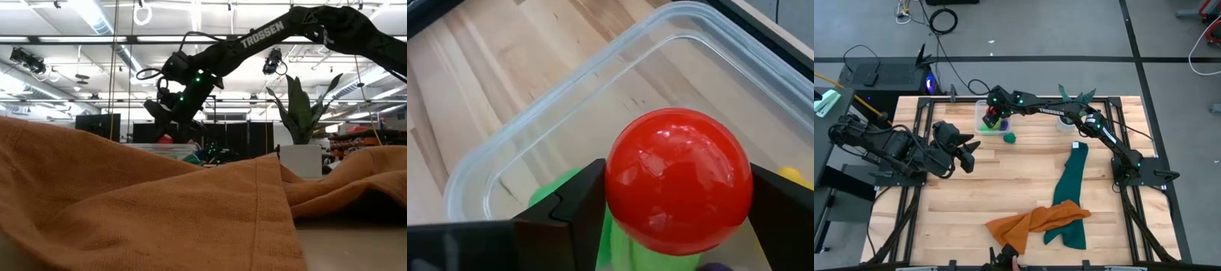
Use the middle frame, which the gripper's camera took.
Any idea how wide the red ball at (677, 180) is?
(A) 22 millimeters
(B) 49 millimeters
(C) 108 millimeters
(B) 49 millimeters
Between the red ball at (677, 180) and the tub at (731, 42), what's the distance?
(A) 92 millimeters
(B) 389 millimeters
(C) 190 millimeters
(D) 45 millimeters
(A) 92 millimeters
